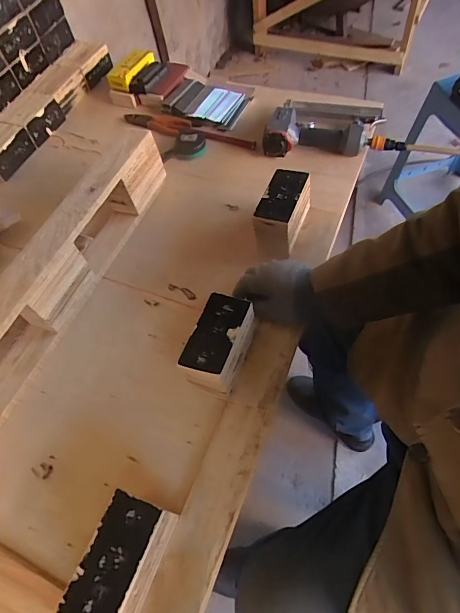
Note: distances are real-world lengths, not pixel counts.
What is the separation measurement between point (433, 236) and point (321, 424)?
76.4 cm

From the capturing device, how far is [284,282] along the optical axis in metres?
0.565

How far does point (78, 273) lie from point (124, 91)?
0.536m

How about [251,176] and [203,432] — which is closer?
[203,432]

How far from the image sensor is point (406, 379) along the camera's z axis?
0.508 metres

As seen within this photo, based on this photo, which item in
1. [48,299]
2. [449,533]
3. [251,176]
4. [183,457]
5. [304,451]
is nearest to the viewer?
[449,533]

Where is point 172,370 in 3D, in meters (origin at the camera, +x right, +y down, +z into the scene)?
(-0.087, 0.097, 0.595)

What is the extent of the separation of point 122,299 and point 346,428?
25.80 inches

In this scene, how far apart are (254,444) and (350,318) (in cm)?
22.1

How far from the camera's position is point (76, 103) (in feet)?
3.195

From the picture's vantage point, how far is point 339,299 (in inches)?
21.54

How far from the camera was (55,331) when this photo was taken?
2.060 ft

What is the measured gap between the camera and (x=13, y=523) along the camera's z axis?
1.620 feet

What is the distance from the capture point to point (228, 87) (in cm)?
95.1

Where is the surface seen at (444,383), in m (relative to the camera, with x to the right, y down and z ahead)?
(0.183, 0.066, 0.332)

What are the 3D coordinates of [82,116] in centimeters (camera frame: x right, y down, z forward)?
(-36.5, -46.9, 96.4)

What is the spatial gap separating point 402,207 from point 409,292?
1.165 m

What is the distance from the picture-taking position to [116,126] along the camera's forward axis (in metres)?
0.933

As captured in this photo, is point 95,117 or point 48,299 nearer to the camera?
point 48,299

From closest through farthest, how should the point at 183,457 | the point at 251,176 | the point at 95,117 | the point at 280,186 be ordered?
the point at 183,457
the point at 280,186
the point at 251,176
the point at 95,117

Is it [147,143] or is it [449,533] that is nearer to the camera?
[449,533]

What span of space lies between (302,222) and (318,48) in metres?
1.747

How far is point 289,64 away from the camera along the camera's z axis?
7.060ft
